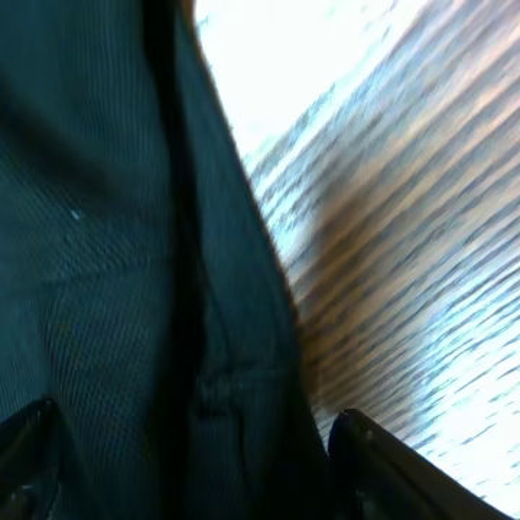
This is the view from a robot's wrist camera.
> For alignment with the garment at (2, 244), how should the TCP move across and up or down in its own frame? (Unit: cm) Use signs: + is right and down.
[-3.9, -3.4]
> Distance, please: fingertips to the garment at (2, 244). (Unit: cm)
5.3
